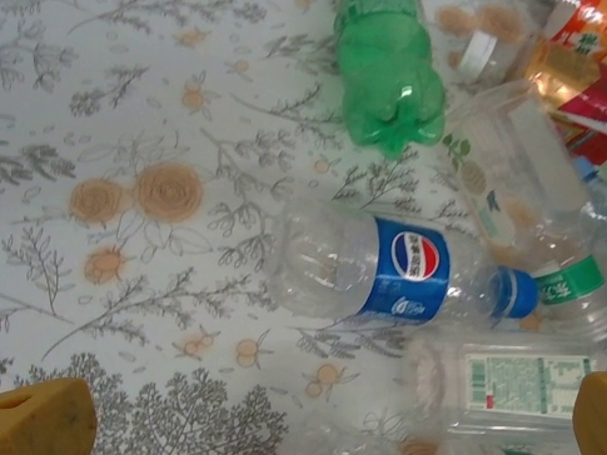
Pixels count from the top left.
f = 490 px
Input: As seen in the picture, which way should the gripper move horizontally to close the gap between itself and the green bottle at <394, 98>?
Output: right
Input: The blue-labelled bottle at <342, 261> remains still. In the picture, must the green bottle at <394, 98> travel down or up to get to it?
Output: down
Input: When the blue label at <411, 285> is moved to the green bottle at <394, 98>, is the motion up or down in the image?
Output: up
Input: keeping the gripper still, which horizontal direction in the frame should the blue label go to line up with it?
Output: left
